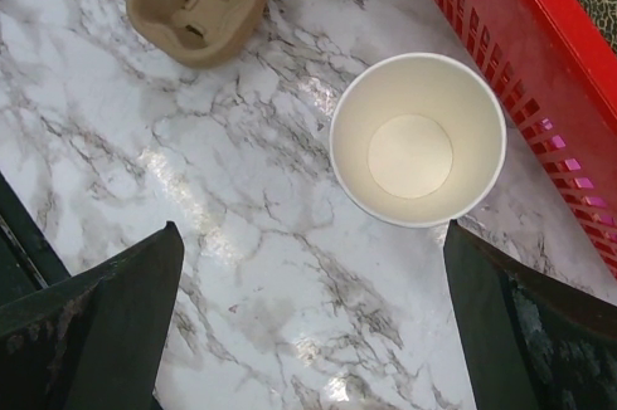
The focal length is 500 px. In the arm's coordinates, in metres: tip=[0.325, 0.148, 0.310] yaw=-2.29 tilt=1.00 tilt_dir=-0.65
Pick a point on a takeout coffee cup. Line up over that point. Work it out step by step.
Takeout coffee cup: at (417, 141)
Going straight down, the gripper lands at: (361, 238)
Gap right in the image ≈ 0.046 m
Gap up in the image ≈ 0.068 m
Image right, in the arm's axes = (cos(yaw), sin(yaw)) = (cos(-2.29), sin(-2.29)) = (-0.659, -0.752)
Image up, in the arm's axes = (-sin(yaw), cos(yaw)) = (0.752, -0.659)
Move = gap right × image right + gap up × image up = 0.046 × (-0.659, -0.752) + 0.068 × (0.752, -0.659) = (0.021, -0.079) m
Target = tip + move = (0.325, 0.148) + (0.021, -0.079) = (0.346, 0.069) m
Length of the move = √(0.021² + (-0.079)²) = 0.082 m
Lined up already (within 0.02 m)? 0.082 ≥ 0.02, so no
